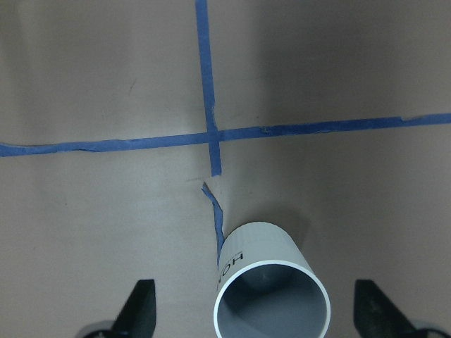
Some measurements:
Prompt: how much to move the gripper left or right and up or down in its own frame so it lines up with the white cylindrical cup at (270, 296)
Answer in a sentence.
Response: The alignment correction needed for the white cylindrical cup at (270, 296) in gripper coordinates is 28 millimetres to the right and 79 millimetres down.

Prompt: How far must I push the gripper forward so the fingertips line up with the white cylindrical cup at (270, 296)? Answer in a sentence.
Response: Projected onto the approach axis, the distance from the fingertips to the white cylindrical cup at (270, 296) comes to 143 millimetres.

